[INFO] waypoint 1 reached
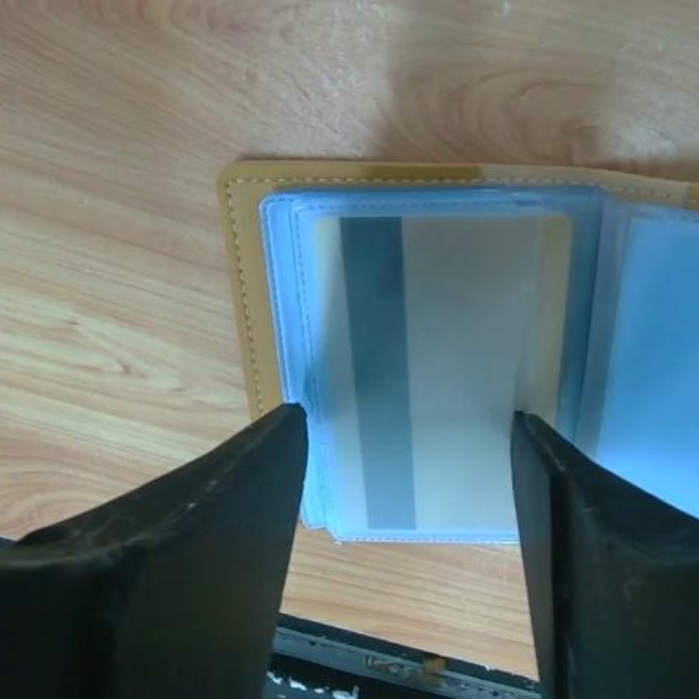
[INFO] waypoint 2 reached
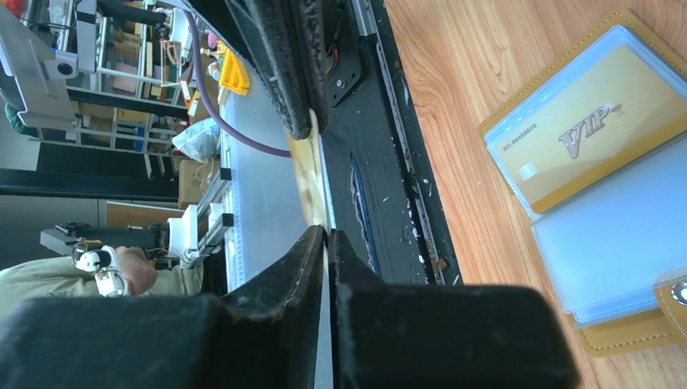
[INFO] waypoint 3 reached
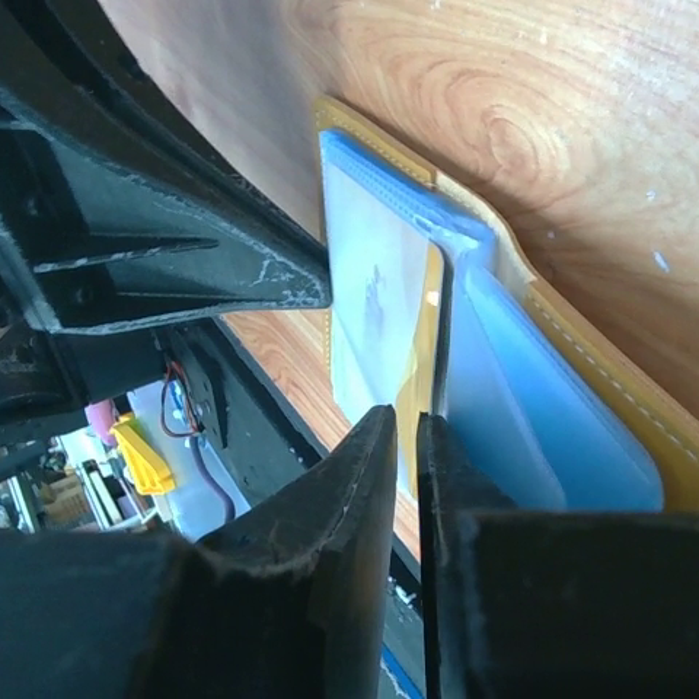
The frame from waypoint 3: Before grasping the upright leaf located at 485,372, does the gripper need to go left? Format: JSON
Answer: {"estimate": false}
